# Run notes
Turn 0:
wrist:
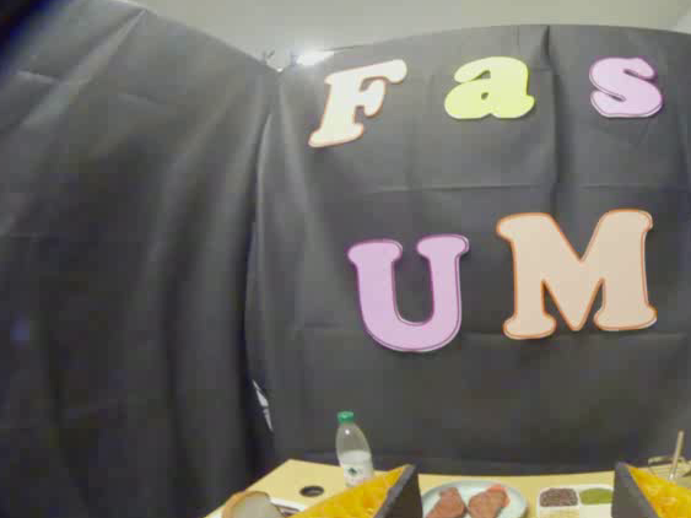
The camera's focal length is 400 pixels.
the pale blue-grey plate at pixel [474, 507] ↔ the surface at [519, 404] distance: 32.8 cm
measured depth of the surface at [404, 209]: 101.3 cm
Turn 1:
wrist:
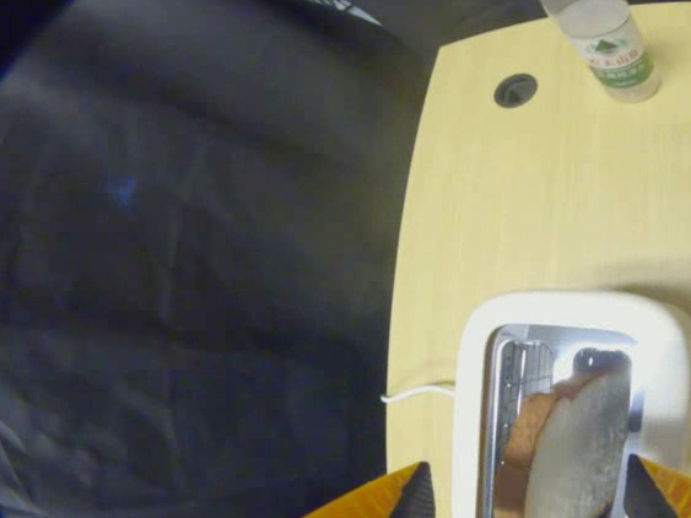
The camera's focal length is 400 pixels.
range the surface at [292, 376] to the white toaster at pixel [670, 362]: 68.3 cm
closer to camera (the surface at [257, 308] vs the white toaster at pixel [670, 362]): The white toaster at pixel [670, 362]
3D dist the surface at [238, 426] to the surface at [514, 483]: 65.2 cm
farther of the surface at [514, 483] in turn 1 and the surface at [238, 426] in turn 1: The surface at [238, 426] in turn 1
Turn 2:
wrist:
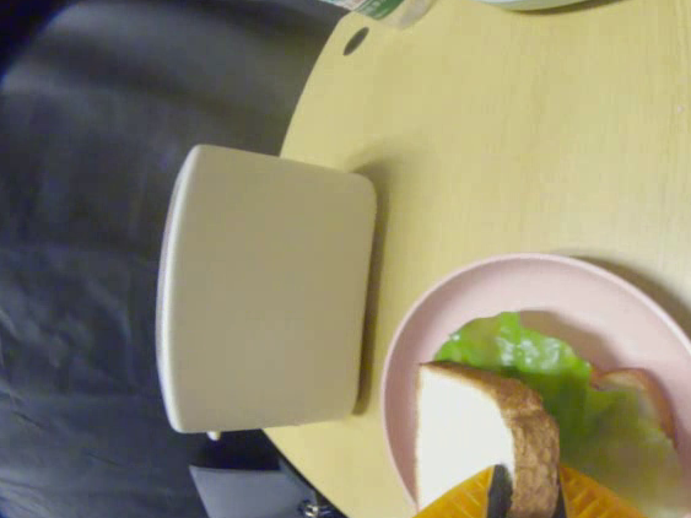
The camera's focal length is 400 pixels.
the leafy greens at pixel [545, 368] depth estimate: 15.9 cm
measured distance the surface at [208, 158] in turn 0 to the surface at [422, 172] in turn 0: 68.3 cm
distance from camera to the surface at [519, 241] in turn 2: 21.5 cm
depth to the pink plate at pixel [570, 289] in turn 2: 16.3 cm
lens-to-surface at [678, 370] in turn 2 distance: 11.0 cm
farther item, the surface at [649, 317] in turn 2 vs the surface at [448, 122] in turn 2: The surface at [448, 122] in turn 2
